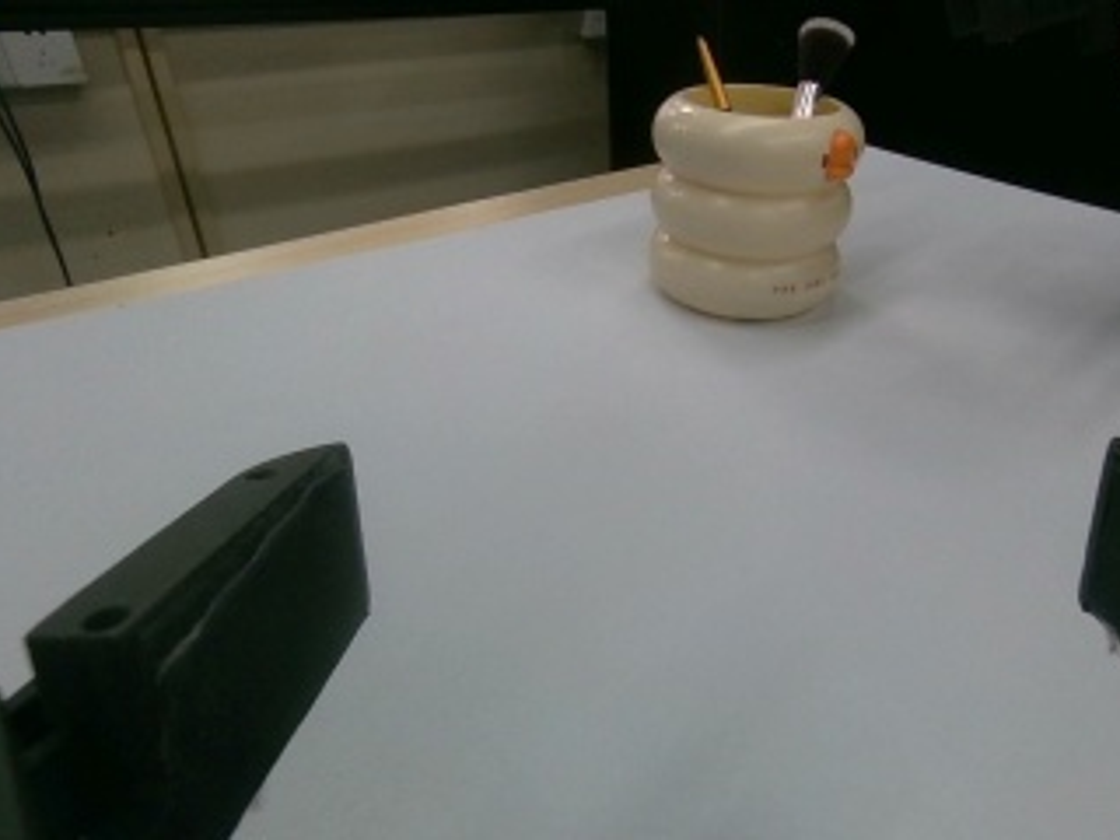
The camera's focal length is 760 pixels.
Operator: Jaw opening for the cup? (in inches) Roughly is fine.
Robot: 4
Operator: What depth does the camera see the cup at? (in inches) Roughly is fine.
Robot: 14
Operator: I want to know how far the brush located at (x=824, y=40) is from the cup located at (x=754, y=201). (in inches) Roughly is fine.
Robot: 4
